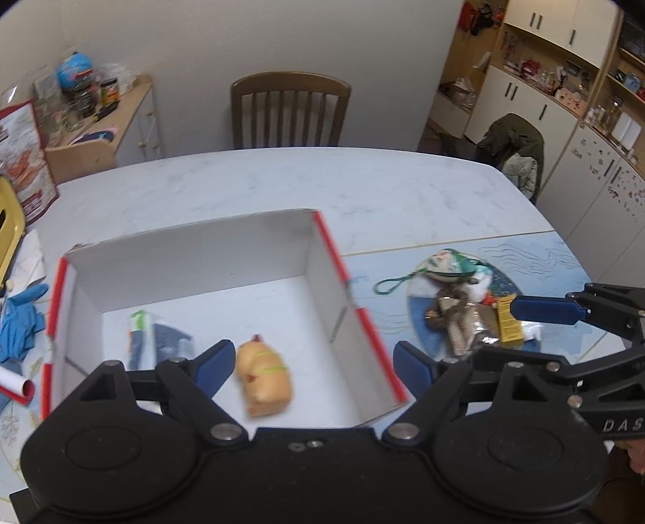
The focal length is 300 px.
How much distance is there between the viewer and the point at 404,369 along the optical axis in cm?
12.4

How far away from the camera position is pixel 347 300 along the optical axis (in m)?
0.256

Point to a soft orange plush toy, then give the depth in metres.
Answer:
(263, 376), 0.244 metres

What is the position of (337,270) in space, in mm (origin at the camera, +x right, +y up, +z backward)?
(18, 4, -261)

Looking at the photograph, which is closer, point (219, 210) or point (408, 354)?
point (408, 354)

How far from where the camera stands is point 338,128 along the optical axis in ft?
3.522

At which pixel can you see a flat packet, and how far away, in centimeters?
(139, 339), 22.8 centimeters

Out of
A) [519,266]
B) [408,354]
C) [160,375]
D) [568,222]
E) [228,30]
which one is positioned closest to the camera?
[160,375]

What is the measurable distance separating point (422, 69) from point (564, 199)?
1.416 metres

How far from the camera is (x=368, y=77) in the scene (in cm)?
105.9

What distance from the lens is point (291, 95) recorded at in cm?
98.0

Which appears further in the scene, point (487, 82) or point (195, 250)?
point (487, 82)

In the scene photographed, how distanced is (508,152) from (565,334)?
1.446m

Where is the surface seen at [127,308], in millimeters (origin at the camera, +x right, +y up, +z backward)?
(-226, -40, -308)

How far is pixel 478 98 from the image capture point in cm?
203.2

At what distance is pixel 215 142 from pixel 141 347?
3.600ft

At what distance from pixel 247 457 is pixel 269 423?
23.6cm

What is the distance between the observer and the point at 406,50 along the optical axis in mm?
975

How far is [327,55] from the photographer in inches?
37.01

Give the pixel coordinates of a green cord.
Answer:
(402,279)

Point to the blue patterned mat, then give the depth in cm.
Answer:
[556, 258], 50.4 cm
